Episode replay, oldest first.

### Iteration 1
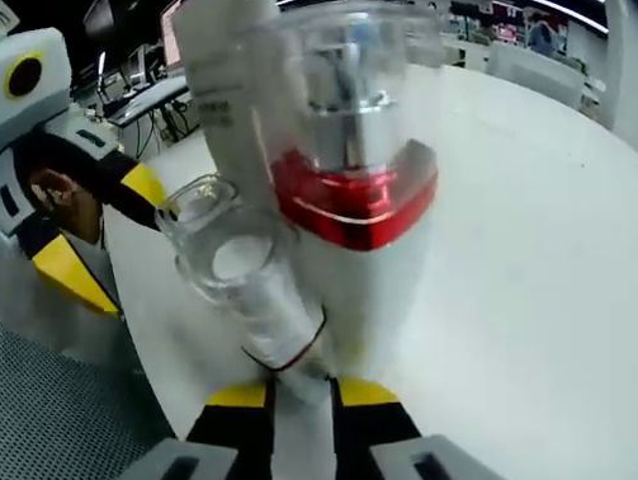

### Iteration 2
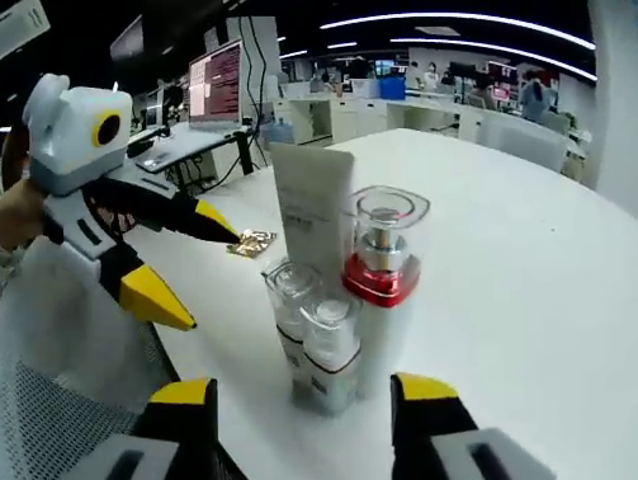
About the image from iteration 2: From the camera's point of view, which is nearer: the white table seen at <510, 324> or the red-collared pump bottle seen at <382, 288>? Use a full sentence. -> In the comparison between the white table seen at <510, 324> and the red-collared pump bottle seen at <382, 288>, the closer to the camera is the red-collared pump bottle.
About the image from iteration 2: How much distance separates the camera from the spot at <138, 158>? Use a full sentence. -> The spot at <138, 158> lies at roughly 589 mm from the camera.
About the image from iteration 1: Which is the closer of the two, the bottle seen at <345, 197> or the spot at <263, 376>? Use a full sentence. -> Comparing the bottle seen at <345, 197> and the spot at <263, 376>, the smaller distance from the camera belongs to the bottle seen at <345, 197>.
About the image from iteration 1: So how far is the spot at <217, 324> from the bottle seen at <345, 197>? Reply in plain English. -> Straight-line distance, the spot at <217, 324> to the bottle seen at <345, 197>: 167 mm.
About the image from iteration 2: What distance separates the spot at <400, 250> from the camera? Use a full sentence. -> The camera's distance to the spot at <400, 250> comes out to 125 mm.
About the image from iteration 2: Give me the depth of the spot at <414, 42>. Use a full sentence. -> The camera sees the spot at <414, 42> at a depth of 4080 mm.
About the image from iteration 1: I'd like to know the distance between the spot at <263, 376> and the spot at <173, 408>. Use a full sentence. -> The 3D distance between the spot at <263, 376> and the spot at <173, 408> comes to 73 mm.
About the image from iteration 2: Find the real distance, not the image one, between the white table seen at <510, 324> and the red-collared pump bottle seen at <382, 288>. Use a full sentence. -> Between the white table seen at <510, 324> and the red-collared pump bottle seen at <382, 288>, the distance is 224 mm.
